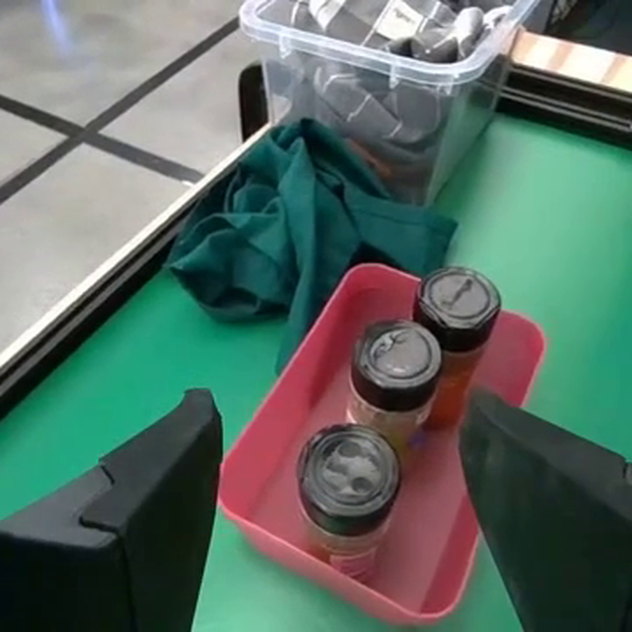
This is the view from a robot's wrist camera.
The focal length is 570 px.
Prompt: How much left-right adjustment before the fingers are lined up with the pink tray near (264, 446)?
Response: Roughly 2.3 centimetres to the left for the pink tray near (264, 446).

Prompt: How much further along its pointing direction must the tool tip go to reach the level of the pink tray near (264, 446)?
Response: Estimated 18.5 centimetres.

